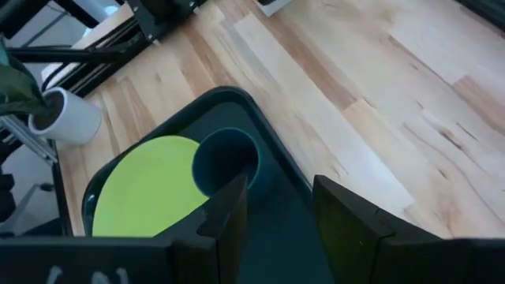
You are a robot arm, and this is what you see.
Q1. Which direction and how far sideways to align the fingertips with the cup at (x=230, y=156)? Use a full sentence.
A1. Seen from the wrist camera, the cup at (x=230, y=156) is offset from the fingertips by 4.4 cm to the left.

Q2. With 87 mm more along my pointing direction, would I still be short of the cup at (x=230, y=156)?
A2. yes

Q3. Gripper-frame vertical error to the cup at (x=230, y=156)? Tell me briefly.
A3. It's 8.0 cm down in the gripper's frame.

